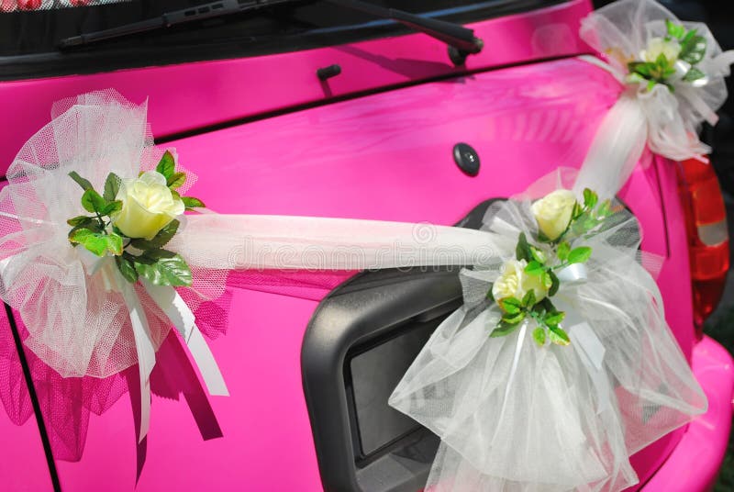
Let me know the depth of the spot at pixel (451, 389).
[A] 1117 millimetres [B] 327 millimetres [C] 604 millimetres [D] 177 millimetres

[A] 1117 millimetres

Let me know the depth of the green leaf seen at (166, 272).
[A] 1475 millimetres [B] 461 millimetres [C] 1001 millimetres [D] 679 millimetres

[C] 1001 millimetres

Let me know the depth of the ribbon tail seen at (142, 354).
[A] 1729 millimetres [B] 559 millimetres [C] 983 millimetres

[C] 983 millimetres

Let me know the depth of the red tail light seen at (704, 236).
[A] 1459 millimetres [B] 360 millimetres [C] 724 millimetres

[A] 1459 millimetres

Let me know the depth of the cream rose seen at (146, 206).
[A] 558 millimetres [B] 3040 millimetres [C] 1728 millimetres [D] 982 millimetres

[D] 982 millimetres

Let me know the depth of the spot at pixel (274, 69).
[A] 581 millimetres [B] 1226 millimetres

[B] 1226 millimetres

